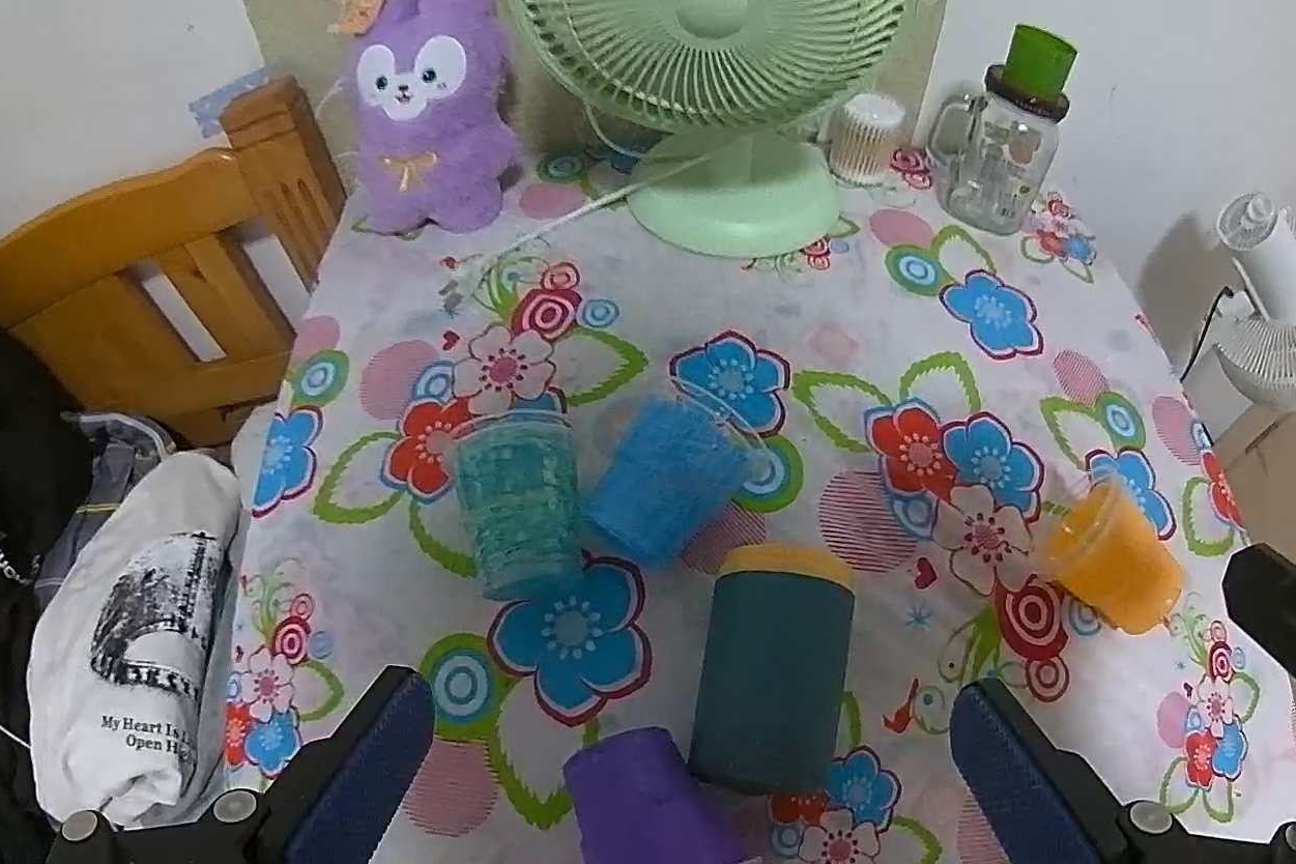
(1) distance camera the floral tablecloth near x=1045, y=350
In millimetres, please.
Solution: The depth is 419 mm.
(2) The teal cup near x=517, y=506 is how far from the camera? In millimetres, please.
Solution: Close to 290 mm.
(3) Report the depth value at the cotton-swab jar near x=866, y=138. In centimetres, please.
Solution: 46.3 cm, roughly.
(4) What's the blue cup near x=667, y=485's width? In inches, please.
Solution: About 3.2 in across.
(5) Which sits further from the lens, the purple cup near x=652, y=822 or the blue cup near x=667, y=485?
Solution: Looks like the blue cup.
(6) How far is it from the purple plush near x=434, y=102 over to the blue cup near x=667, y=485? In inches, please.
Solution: Looks like 13.4 in.
